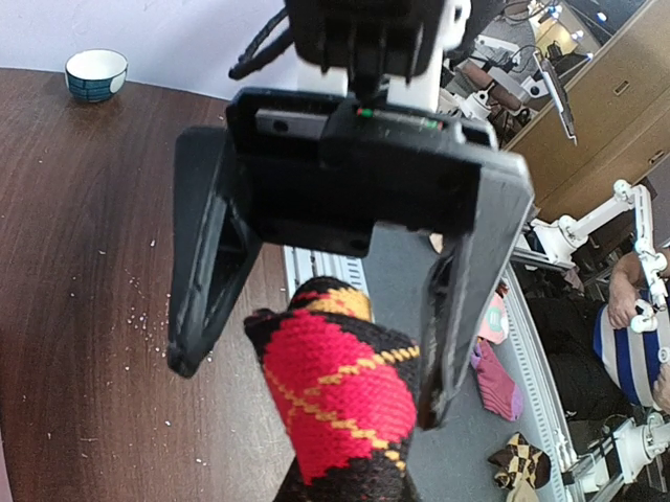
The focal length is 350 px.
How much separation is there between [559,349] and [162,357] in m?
0.989

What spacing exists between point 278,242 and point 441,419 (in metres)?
0.101

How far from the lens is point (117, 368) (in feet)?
1.024

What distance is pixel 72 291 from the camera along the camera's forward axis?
1.062ft

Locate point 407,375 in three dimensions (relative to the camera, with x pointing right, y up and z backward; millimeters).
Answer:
(14, -25, -73)

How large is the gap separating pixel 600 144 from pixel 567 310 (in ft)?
5.842

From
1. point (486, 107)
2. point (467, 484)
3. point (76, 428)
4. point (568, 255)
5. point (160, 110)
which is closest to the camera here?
point (76, 428)

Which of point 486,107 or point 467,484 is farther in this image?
point 486,107

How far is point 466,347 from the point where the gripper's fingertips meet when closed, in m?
0.044

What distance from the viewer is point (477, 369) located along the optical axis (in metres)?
0.536

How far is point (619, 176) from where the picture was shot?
1.983 meters

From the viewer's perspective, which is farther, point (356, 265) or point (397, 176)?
point (356, 265)

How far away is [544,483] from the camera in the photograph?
46.1 cm

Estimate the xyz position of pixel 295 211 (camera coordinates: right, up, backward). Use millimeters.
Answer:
(-21, 21, -148)

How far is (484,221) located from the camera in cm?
9.9

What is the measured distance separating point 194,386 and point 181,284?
11.97 inches

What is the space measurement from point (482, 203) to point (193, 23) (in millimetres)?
704

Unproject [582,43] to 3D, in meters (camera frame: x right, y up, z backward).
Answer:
(2.842, 2.605, -2.982)

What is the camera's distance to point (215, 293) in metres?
0.123

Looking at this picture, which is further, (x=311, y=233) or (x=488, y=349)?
(x=488, y=349)

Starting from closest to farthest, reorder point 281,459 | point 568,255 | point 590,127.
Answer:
point 281,459
point 568,255
point 590,127

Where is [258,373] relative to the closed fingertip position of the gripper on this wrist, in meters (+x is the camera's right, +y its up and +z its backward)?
(-0.102, -0.078, -0.298)

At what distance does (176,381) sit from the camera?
13.34 inches

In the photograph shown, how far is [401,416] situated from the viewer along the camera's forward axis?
6.4 centimetres

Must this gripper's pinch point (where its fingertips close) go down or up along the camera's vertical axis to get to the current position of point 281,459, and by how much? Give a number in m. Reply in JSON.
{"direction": "down", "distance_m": 0.166}

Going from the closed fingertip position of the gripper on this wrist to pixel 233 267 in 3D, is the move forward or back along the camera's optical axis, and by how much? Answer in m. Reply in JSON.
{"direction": "forward", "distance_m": 0.044}

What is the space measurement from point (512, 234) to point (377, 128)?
0.181ft
